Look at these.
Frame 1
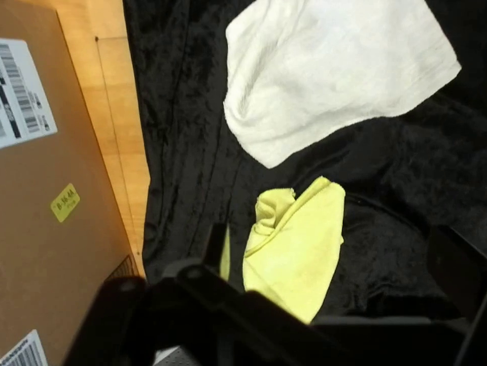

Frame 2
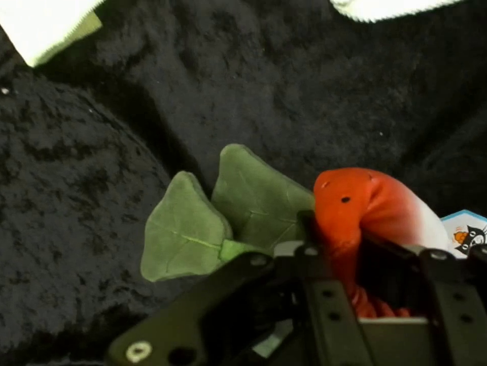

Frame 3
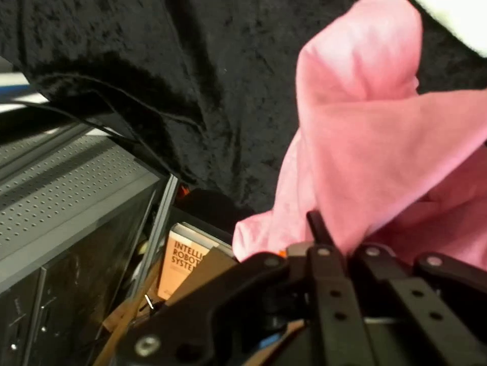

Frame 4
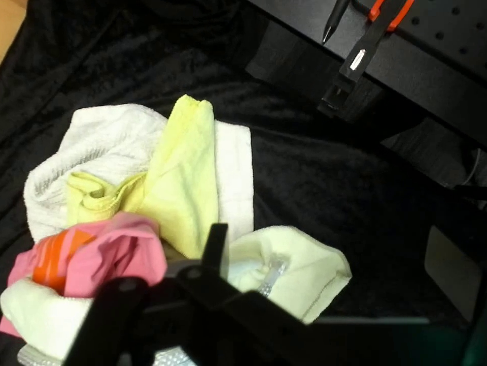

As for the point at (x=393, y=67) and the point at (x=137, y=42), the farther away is the point at (x=137, y=42).
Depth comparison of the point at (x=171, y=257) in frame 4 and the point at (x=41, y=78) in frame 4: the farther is the point at (x=41, y=78) in frame 4.
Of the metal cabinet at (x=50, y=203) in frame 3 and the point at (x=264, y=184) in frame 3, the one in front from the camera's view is the point at (x=264, y=184) in frame 3.
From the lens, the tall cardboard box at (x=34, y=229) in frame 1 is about 0.385 metres away.
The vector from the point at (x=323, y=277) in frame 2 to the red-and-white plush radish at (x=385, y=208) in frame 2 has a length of 0.053 metres.
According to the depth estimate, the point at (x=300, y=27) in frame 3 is 0.354 metres from the camera.
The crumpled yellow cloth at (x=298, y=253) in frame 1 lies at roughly 0.469 metres from the camera.
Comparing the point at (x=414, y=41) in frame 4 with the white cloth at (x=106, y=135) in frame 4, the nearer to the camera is the point at (x=414, y=41) in frame 4.
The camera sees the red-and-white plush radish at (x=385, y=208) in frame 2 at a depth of 0.143 metres.
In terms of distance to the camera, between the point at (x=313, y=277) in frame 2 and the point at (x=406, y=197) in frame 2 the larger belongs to the point at (x=406, y=197) in frame 2.
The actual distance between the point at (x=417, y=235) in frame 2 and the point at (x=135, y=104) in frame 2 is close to 0.207 metres.
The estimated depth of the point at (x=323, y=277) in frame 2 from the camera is 0.105 metres.
